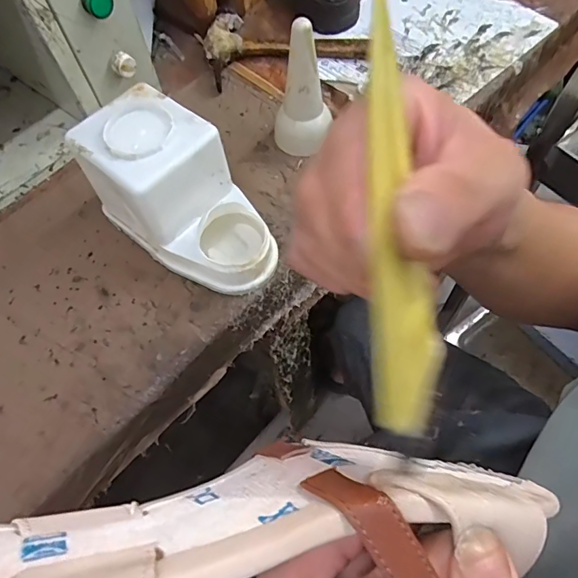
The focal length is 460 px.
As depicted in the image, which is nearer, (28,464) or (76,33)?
(28,464)

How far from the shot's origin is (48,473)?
0.39 meters

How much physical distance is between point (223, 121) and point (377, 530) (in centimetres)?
54.6

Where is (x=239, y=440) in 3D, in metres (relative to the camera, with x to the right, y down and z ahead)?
(-0.110, 0.340, 1.030)

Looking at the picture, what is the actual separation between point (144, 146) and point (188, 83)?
9.73 inches

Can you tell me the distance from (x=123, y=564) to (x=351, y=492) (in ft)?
0.18

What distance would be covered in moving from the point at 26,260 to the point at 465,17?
647mm

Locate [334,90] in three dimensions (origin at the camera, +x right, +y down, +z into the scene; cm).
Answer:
(5.9, -25.4, 58.9)

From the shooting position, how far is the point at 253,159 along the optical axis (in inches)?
21.40

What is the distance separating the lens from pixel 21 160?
555mm

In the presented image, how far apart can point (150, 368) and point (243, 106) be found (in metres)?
0.35

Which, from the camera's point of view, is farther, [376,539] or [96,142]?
[96,142]

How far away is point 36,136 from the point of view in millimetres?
577

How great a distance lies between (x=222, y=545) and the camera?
0.11 meters

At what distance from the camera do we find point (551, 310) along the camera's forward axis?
314 mm

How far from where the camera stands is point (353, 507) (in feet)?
0.37

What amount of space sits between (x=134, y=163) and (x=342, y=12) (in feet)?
1.37

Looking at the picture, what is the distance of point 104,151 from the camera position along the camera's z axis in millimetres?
406

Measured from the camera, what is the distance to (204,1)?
0.62m

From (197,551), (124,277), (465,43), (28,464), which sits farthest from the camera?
(465,43)

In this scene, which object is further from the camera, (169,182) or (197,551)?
(169,182)

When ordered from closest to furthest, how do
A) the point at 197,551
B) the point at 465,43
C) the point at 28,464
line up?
1. the point at 197,551
2. the point at 28,464
3. the point at 465,43

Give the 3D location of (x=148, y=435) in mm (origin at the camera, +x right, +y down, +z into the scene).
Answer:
(-139, 145, 455)
